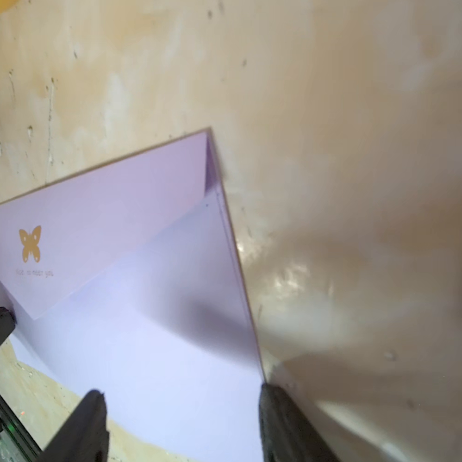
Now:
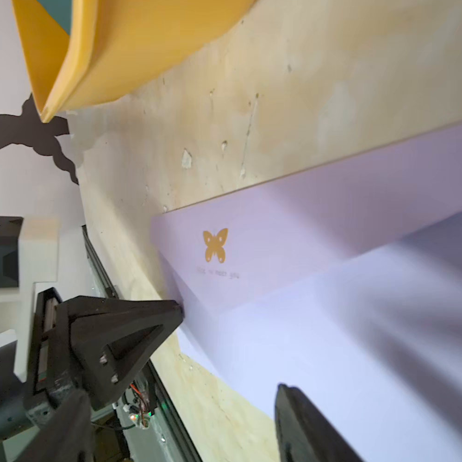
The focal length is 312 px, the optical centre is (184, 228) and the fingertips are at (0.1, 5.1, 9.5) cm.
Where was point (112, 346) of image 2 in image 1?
out of view
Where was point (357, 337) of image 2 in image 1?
[154, 319]
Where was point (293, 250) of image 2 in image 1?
[98, 242]
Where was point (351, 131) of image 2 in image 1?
[129, 121]
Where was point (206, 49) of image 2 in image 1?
out of view
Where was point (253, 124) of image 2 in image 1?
[53, 109]
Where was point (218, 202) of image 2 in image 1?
[32, 199]
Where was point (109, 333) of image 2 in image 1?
out of view
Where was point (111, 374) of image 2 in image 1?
out of view
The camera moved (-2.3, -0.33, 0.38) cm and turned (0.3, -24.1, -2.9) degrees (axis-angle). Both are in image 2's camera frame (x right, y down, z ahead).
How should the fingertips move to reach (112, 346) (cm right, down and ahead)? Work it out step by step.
Match in image 1: out of view, so can't triangulate
Depth by eye ≈ 23.9 cm
Right of the camera ≈ -5.5 cm
Down from the camera ≈ 8.5 cm
From the fingertips = (right, down, depth) - fingertips = (-5.5, 8.5, 23.9) - (0.1, 5.1, 9.5) = (-5.6, 3.4, 14.4) cm
Would the fingertips close on that exact spot? no
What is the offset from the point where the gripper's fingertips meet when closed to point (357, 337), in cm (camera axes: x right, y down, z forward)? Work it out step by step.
Match in image 1: (154, 319)
Lens distortion: small
Corrected for the turn = (154, 319) rotated by (-0.3, 24.1, 2.9) degrees = (284, 327)
Shift in x = 284 - 357 = -73 px
Pixels from centre = 284 - 184 = 100 px
Depth = (focal length · move right - pixels from centre · move ahead) / shift = (312 · (-2.3) - 100 · 0.38) / (-73) = (-717.6 - 38) / (-73) = -755.6 / (-73) = 10.4 cm
Right of the camera ≈ 5.8 cm
Down from the camera ≈ 3.4 cm
From the fingertips = (right, down, depth) - fingertips = (5.8, 3.4, 10.4) - (0.1, 5.1, 9.5) = (5.7, -1.7, 0.9) cm
Would the fingertips close on that exact spot? no
